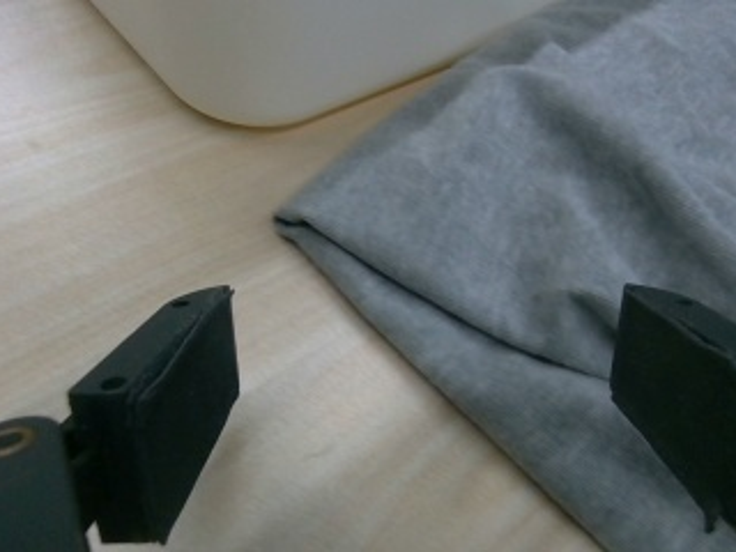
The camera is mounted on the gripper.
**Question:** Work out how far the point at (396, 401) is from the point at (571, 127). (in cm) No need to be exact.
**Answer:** roughly 10cm

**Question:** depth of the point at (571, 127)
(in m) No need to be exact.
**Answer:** roughly 0.15m

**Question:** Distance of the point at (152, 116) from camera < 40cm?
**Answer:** yes

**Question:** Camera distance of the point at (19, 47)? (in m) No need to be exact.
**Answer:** roughly 0.17m

